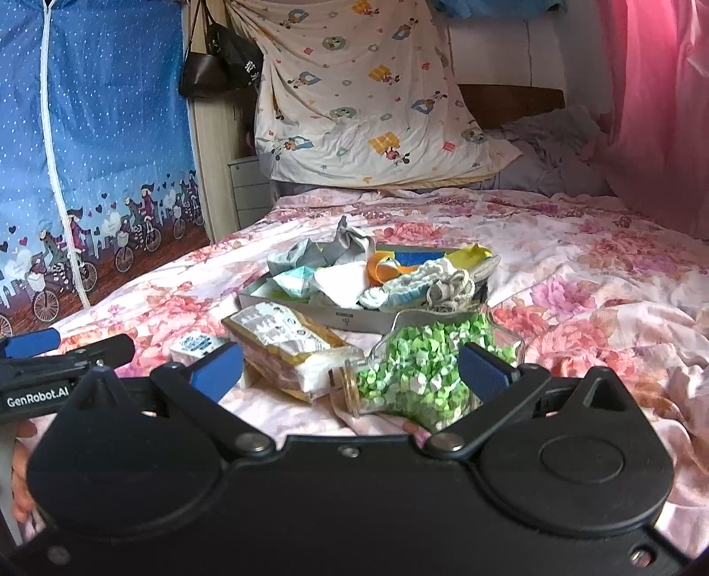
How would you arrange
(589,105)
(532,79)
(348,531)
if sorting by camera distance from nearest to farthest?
(348,531)
(589,105)
(532,79)

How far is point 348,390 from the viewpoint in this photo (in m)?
0.224

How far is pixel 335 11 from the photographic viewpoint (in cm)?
126.9

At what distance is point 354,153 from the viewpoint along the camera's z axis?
1195 millimetres

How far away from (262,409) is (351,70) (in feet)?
5.090

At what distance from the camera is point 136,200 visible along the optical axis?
1008 mm

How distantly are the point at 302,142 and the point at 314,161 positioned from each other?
13.0cm

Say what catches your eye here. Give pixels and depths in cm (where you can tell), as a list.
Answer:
- clear jar (426, 368)
- shallow grey tray (355, 317): 33.4 cm

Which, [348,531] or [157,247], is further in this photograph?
[157,247]

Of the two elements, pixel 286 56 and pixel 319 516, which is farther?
pixel 286 56

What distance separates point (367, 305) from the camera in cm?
32.9

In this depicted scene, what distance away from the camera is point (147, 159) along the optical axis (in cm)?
104.8

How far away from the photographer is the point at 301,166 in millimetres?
1196

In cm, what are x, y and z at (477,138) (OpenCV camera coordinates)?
(46.8, -52.4, 113.5)

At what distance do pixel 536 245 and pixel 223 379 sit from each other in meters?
0.572

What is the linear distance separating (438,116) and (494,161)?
324mm

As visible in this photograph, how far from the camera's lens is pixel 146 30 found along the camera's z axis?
863 millimetres

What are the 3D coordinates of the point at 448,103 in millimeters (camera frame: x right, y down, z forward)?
(393, -727, 1225)
